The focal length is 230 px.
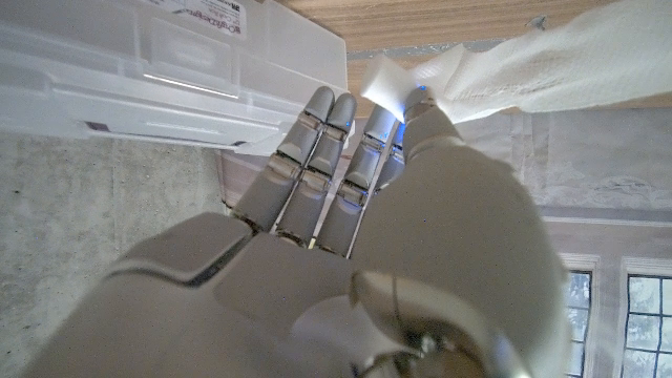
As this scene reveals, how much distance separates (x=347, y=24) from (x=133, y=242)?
1.826 feet

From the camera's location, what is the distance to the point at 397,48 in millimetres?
264

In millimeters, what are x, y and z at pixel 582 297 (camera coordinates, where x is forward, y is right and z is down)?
(464, 481, 184)

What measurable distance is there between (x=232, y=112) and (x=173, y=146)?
1.721ft

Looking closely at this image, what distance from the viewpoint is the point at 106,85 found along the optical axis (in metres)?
0.127

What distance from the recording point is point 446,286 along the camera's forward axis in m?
0.047

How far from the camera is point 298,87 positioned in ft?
0.660

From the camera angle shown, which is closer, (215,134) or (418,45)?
(215,134)

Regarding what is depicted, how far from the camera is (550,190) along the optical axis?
0.472 m

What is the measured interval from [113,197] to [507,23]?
0.650 metres

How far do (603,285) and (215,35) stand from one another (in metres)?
0.721

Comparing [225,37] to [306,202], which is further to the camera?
[225,37]

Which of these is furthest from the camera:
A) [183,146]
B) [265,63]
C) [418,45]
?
[183,146]

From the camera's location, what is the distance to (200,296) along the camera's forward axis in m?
0.053

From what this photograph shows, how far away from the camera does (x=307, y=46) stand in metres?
0.212

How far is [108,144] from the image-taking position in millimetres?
435

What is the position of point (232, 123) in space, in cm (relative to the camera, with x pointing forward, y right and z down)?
(17.7, -8.2, -5.2)
